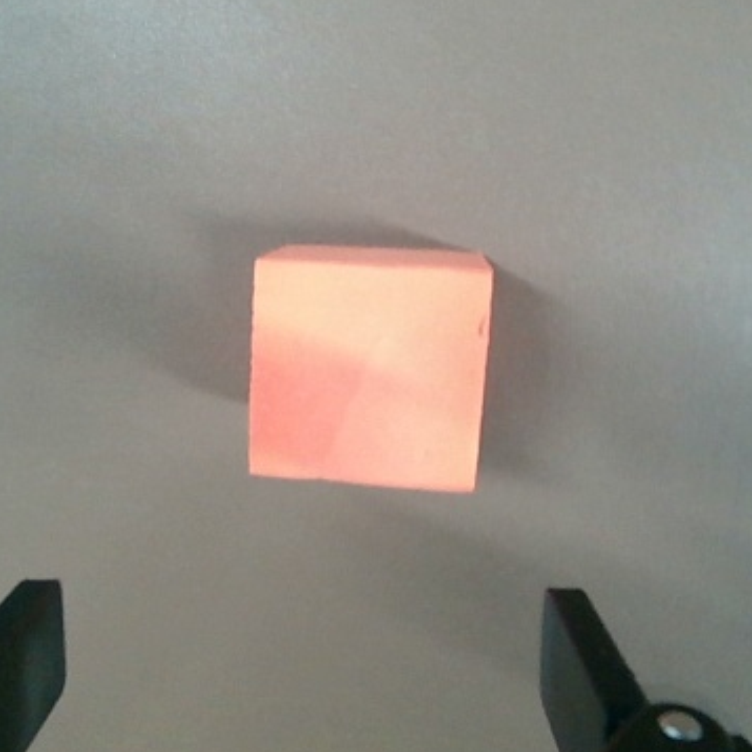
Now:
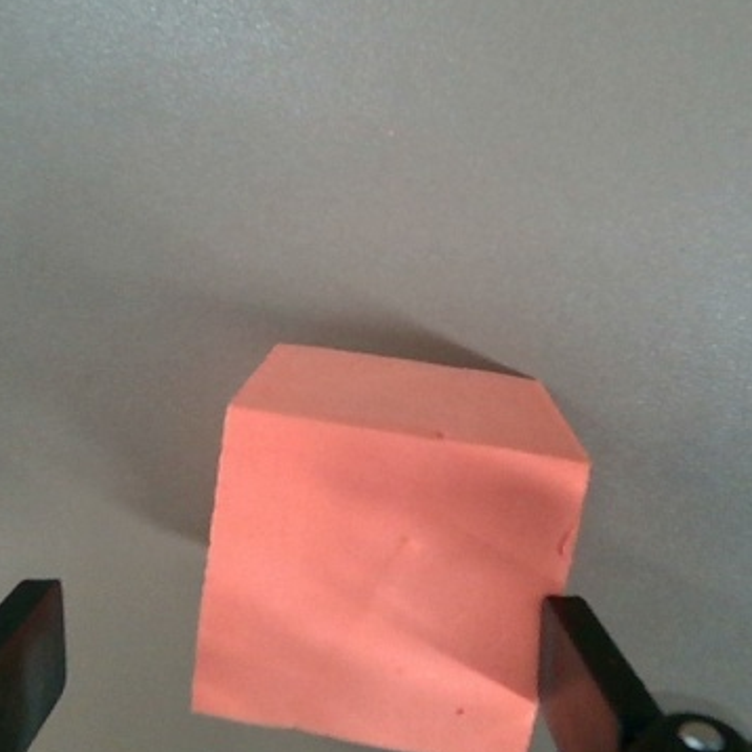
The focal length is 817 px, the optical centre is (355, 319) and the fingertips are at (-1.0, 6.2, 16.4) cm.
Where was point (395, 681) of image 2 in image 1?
[383, 434]
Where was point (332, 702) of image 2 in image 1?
[342, 454]
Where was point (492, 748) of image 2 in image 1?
[452, 474]
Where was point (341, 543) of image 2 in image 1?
[338, 344]
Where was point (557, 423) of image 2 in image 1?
[481, 262]
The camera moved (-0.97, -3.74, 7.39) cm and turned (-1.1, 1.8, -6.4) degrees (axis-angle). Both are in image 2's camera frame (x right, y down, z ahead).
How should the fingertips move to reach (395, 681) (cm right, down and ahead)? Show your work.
Match in image 1: (383, 434)
Lens distortion: small
Corrected for the turn = (383, 434) rotated by (1.1, -1.8, 6.4) degrees = (345, 419)
Shift in y = 419 - 681 = -262 px
Pixels from centre = 419 - 319 = 100 px
Depth = (focal length * move down - pixels from centre * move ahead) / shift = (817 * (-3.74) - 100 * 7.39) / (-262) = (-3055.58 - 739) / (-262) = -3794.58 / (-262) = 14.5 cm
Right of the camera = (x - centre x) * depth / focal length = (395 - 355) * 14.5 / 817 = 0.7 cm
Down from the camera = (y - centre y) * depth / focal length = (681 - 319) * 14.5 / 817 = 6.4 cm
From the fingertips = (right, down, depth) - fingertips = (0.7, 6.4, 14.5) - (-1.0, 6.2, 16.4) = (1.7, 0.2, -1.9) cm
Would closing now pinch that exact spot? yes
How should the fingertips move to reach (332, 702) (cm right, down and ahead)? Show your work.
Match in image 1: (342, 454)
Lens distortion: small
Corrected for the turn = (342, 454) rotated by (1.1, -1.8, 6.4) degrees = (302, 434)
Shift in y = 434 - 702 = -268 px
Pixels from centre = 434 - 319 = 115 px
Depth = (focal length * move down - pixels from centre * move ahead) / shift = (817 * (-3.74) - 115 * 7.39) / (-268) = (-3055.58 - 849.85) / (-268) = -3905.43 / (-268) = 14.6 cm
Right of the camera = (x - centre x) * depth / focal length = (332 - 355) * 14.6 / 817 = -0.4 cm
Down from the camera = (y - centre y) * depth / focal length = (702 - 319) * 14.6 / 817 = 6.8 cm
From the fingertips = (right, down, depth) - fingertips = (-0.4, 6.8, 14.6) - (-1.0, 6.2, 16.4) = (0.6, 0.6, -1.8) cm
Would closing now pinch that exact spot? yes
